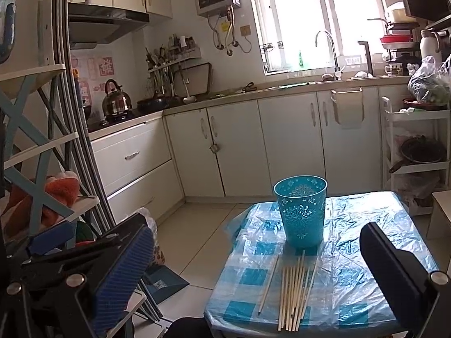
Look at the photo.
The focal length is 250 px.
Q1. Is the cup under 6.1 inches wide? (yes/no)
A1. Yes.

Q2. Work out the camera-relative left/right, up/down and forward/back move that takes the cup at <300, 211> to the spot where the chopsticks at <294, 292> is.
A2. 1.0 inches left, then 6.2 inches down, then 4.6 inches back.

